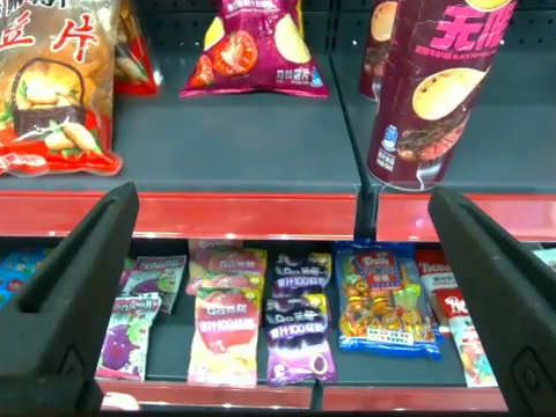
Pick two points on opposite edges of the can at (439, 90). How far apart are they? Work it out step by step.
Real span ≈ 6.4 cm
Edge pixels: (382, 79), (475, 98)
Apparent span = √((475 - 382)² + (98 - 79)²) = 95 px
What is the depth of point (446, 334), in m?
0.65
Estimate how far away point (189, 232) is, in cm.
31.7
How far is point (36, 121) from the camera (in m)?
0.32
